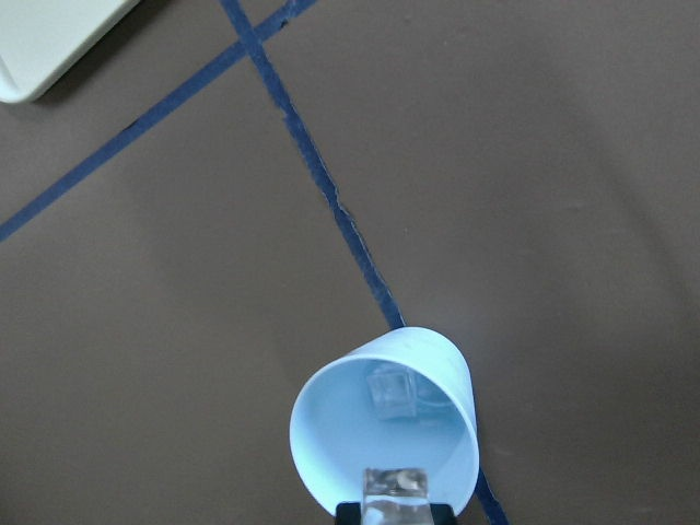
pixel (469, 223) camera distance (m) ... 0.258
pixel (573, 32) depth value (m) ... 0.233
pixel (82, 181) depth estimate (m) ... 0.330
camera-to-pixel (116, 68) distance (m) ... 0.311
depth to pixel (240, 230) (m) ... 0.299
